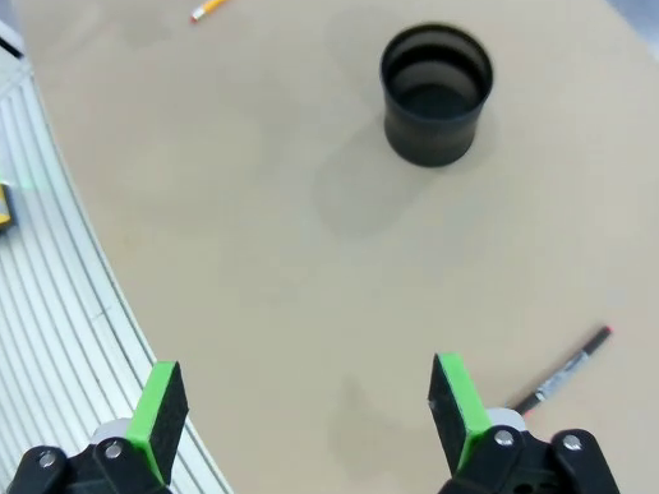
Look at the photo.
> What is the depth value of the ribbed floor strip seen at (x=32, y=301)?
Around 59.9 centimetres.
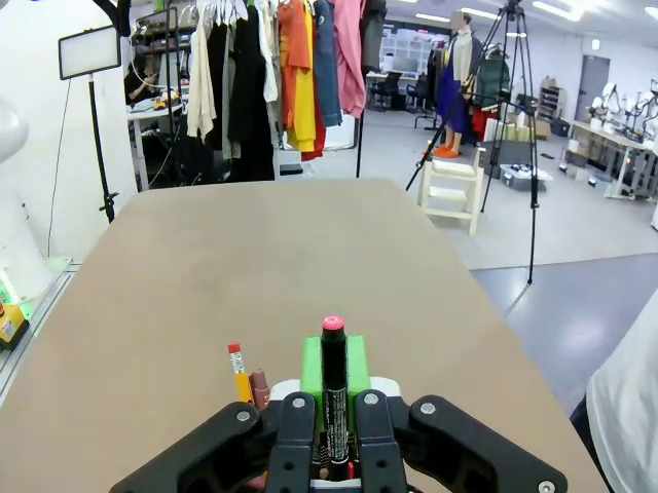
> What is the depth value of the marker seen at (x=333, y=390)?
Around 12.2 centimetres.
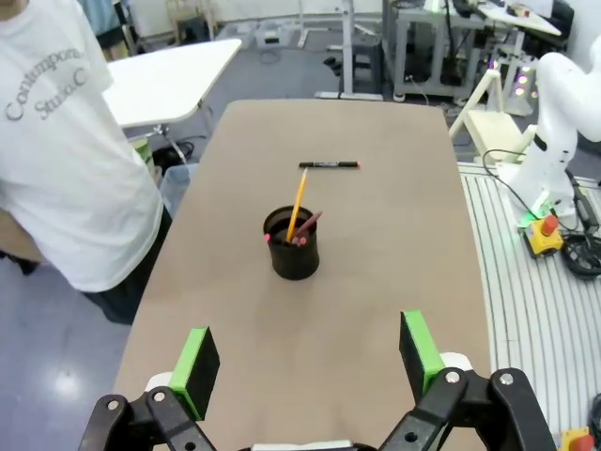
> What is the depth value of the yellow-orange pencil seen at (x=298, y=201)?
Around 52.0 centimetres.
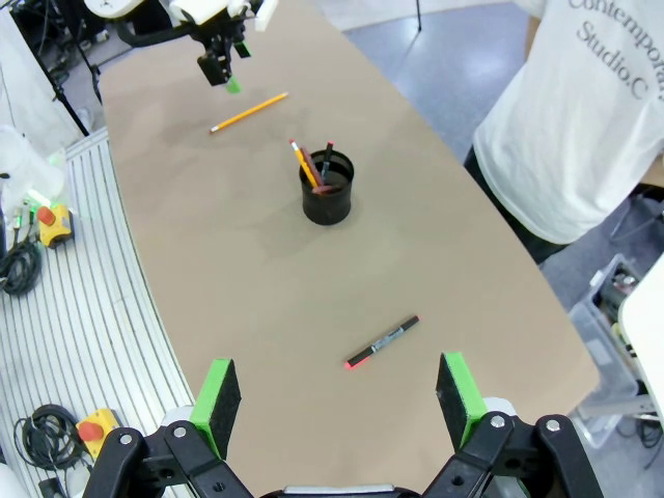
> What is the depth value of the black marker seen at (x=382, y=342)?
Around 54.6 centimetres.
